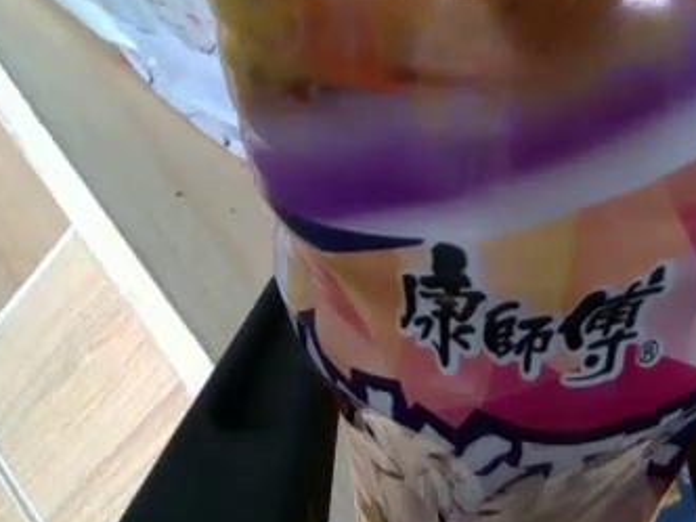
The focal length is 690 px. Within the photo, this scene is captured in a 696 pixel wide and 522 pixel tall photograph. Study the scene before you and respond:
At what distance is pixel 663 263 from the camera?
0.061 metres

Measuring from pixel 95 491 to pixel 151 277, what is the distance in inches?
4.58

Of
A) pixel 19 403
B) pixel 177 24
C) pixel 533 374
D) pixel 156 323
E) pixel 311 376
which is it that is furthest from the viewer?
pixel 177 24

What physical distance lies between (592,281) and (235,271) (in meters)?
0.314

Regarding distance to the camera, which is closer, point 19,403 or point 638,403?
point 638,403

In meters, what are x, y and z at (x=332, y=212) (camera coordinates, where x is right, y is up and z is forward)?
(-0.001, 0.004, 0.065)

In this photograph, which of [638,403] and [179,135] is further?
[179,135]

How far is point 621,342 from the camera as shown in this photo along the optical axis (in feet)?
0.215

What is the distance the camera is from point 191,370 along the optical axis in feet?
1.029

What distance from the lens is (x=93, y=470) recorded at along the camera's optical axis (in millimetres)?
357

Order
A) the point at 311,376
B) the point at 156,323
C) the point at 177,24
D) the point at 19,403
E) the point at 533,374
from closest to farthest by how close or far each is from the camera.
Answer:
the point at 533,374 → the point at 311,376 → the point at 156,323 → the point at 19,403 → the point at 177,24

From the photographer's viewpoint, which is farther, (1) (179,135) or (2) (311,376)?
(1) (179,135)

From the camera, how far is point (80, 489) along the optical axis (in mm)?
364

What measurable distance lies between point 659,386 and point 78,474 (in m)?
0.348

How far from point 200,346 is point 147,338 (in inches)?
1.08

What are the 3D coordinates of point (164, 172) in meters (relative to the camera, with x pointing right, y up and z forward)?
(-0.094, 0.046, 0.381)

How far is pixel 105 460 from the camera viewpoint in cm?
35.1

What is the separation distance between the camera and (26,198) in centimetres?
109.9

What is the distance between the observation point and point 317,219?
2.64 inches

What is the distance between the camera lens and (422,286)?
0.215 ft

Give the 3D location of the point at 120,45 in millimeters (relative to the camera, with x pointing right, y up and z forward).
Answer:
(-119, 115, 387)

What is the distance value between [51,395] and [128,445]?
0.052 m

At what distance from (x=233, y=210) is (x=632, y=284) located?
1.151 feet
